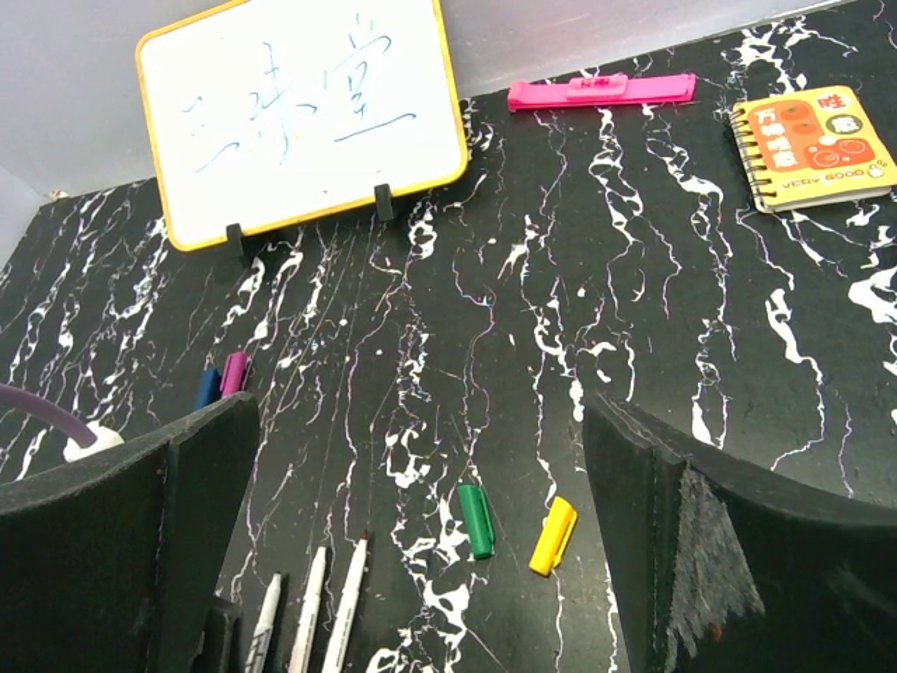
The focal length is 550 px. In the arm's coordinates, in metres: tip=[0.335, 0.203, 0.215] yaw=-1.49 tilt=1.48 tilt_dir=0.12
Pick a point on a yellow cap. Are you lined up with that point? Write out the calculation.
Yellow cap: at (562, 518)
Spot straight below the gripper: (551, 555)
Offset right in the image ≈ 0.009 m
Offset up in the image ≈ 0.018 m
Image right, in the arm's axes = (cos(yaw), sin(yaw)) = (cos(-1.49), sin(-1.49)) = (0.081, -0.997)
Image up, in the arm's axes = (-sin(yaw), cos(yaw)) = (0.997, 0.081)
Move = offset right * image right + offset up * image up = 0.009 * (0.081, -0.997) + 0.018 * (0.997, 0.081) = (0.019, -0.008) m
New position = tip + move = (0.335, 0.203) + (0.019, -0.008) = (0.354, 0.195) m
Distance to move = sqrt(0.019^2 + (-0.008)^2) = 0.021 m
Lined up (within 0.02 m)? 0.021 >= 0.02, so no
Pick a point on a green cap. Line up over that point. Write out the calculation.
Green cap: at (474, 504)
Spot straight below the gripper: (551, 555)
Offset right in the image ≈ -0.042 m
Offset up in the image ≈ 0.032 m
Image right, in the arm's axes = (cos(yaw), sin(yaw)) = (cos(-1.49), sin(-1.49)) = (0.081, -0.997)
Image up, in the arm's axes = (-sin(yaw), cos(yaw)) = (0.997, 0.081)
Move = offset right * image right + offset up * image up = -0.042 * (0.081, -0.997) + 0.032 * (0.997, 0.081) = (0.029, 0.044) m
New position = tip + move = (0.335, 0.203) + (0.029, 0.044) = (0.364, 0.247) m
Distance to move = sqrt(0.029^2 + 0.044^2) = 0.053 m
Already lined up (within 0.02 m)? 0.053 >= 0.02, so no
